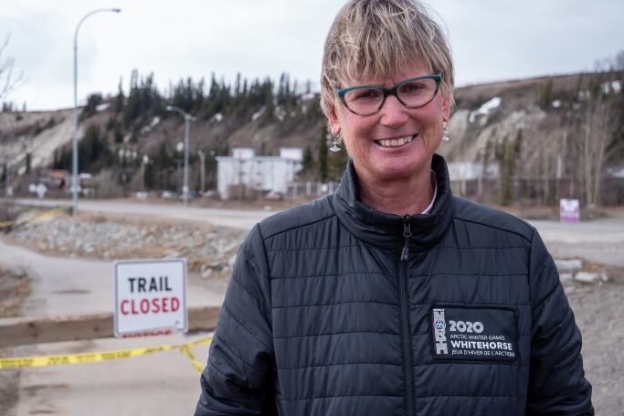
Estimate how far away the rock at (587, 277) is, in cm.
998.4
